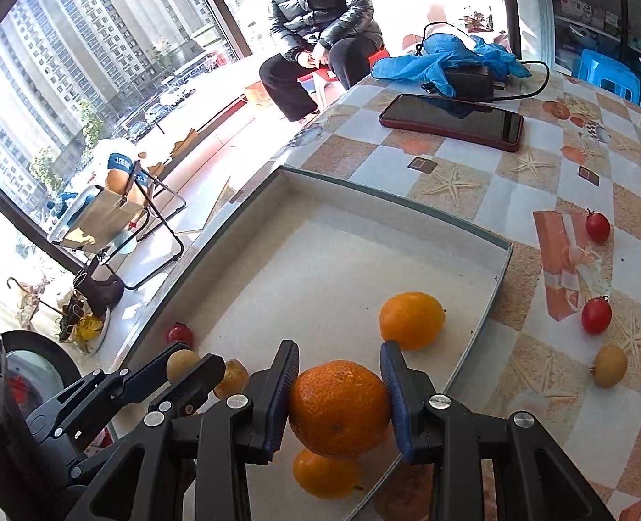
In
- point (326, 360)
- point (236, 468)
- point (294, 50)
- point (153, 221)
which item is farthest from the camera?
point (153, 221)

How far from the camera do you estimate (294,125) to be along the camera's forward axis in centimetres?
149.6

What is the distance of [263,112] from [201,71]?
69.4cm

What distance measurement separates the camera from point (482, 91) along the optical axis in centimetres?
25.9

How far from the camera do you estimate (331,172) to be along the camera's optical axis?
0.275m

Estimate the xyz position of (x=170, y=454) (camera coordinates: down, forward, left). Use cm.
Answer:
(5.2, 5.6, 4.3)

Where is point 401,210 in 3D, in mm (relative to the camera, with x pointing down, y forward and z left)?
(-35, 189, -56)

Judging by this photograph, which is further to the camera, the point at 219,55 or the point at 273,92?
the point at 219,55

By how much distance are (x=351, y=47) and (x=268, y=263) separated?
3.538 feet

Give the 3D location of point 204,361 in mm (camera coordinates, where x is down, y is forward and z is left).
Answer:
(53, 136, 63)

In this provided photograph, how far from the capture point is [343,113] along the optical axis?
1.088ft

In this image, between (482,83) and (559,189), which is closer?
(559,189)

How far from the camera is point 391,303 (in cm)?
15.0

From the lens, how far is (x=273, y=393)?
81 millimetres

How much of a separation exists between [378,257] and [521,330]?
0.365 feet

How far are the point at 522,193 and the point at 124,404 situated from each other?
0.322m

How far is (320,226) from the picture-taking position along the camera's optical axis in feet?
0.773

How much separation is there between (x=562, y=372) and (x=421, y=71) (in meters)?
0.371

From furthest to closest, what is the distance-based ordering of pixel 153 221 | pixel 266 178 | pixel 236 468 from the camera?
pixel 153 221 > pixel 266 178 > pixel 236 468

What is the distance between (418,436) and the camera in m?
0.064

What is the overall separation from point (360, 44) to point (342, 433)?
4.194 feet

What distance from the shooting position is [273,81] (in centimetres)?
114.9

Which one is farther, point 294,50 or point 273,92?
point 273,92
